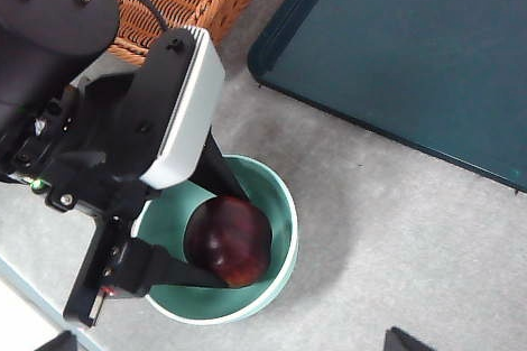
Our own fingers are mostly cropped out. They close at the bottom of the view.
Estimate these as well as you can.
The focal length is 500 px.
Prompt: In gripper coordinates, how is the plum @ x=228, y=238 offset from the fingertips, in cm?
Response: Left: 0.2 centimetres, down: 4.7 centimetres, forward: 17.9 centimetres.

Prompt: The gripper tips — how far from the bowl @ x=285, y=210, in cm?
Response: Roughly 21.5 centimetres.

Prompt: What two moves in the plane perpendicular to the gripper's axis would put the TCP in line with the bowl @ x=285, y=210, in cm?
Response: Right: 3.5 centimetres, down: 4.0 centimetres.

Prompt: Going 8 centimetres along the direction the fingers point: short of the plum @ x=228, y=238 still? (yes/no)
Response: Yes.

